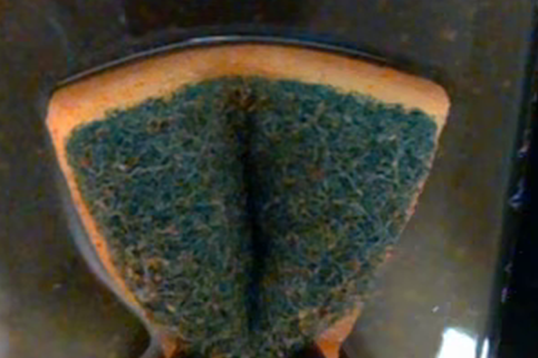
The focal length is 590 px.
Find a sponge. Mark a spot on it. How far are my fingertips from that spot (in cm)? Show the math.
Where the fingertips would meet: at (240, 344), depth ~ 9.5 cm
Sponge: at (247, 150), depth ~ 8.7 cm
Forward = object depth - fingertip depth = 8.7 - 9.5 = -0.8 cm
Right of the fingertips ~ 0.1 cm
Down from the fingertips ~ -3.2 cm
Total distance = sqrt(forward**2 + right**2 + down**2) = sqrt((-0.8)**2 + 0.1**2 + (-3.2)**2) = 3.3 cm
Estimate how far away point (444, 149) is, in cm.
10.2
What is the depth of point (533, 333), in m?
0.100
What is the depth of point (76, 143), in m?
0.083
